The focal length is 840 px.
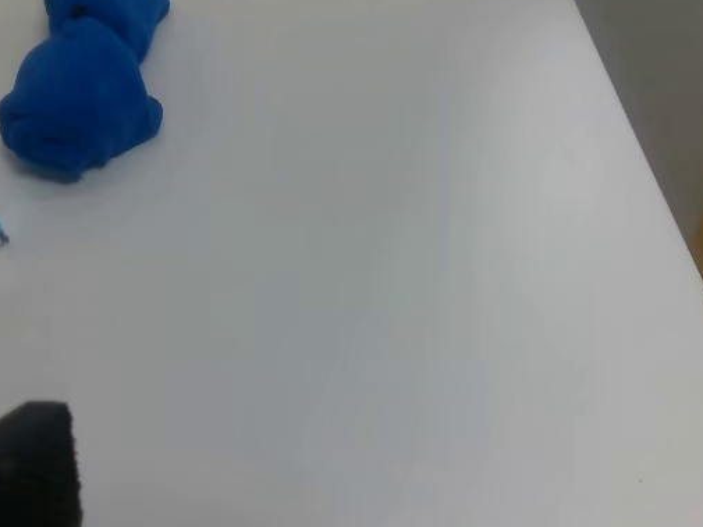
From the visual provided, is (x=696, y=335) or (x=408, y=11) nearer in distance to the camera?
(x=696, y=335)

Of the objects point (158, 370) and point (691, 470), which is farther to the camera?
point (158, 370)

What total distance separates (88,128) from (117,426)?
0.542 feet

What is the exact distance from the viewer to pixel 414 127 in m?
0.503

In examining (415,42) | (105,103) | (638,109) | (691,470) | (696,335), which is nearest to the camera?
(691,470)

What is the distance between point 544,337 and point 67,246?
0.257 m

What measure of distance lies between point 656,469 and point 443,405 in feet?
0.324

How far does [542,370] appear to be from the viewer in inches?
15.91

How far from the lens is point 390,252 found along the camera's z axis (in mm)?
449

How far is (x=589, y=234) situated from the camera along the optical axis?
1.480ft

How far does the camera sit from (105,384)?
1.345 feet

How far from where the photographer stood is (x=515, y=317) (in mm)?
422

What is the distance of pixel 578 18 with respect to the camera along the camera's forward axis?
21.85 inches

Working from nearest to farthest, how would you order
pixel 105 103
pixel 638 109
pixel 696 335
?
pixel 696 335, pixel 105 103, pixel 638 109

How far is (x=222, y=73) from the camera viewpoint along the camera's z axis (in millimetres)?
538

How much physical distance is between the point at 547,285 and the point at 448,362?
7.0 centimetres

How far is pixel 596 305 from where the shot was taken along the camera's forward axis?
0.424 m

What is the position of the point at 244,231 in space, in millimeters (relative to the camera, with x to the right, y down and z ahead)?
(-59, -18, 461)

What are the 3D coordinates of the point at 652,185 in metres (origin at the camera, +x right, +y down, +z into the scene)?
(0.170, -0.044, 0.469)

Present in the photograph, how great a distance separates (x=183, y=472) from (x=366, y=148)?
0.214 meters

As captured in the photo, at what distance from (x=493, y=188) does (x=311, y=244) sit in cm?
10.9

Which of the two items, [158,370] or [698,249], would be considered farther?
[698,249]

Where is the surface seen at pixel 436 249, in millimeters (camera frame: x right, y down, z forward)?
(46, -7, 449)
